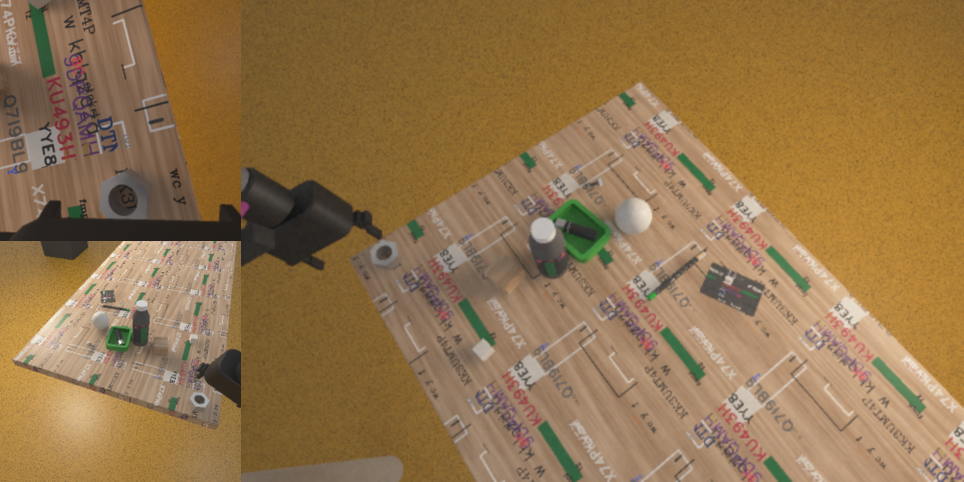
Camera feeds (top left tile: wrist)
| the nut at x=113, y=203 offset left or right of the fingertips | left 1.8 centimeters |
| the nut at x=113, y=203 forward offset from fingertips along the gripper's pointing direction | 6.2 centimeters |
